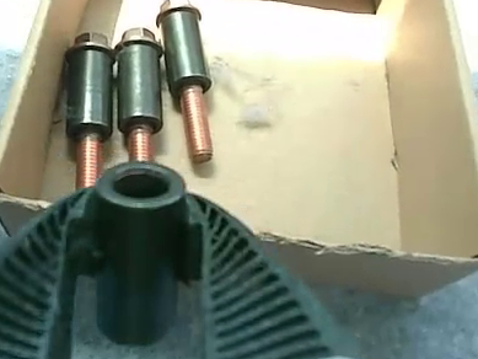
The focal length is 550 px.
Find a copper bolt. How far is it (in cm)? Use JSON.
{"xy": [192, 98], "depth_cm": 22.3}
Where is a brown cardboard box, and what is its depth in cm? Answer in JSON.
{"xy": [358, 173], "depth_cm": 22.5}
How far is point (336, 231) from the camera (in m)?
0.211
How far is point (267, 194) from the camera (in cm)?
21.6
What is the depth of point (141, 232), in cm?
11.3
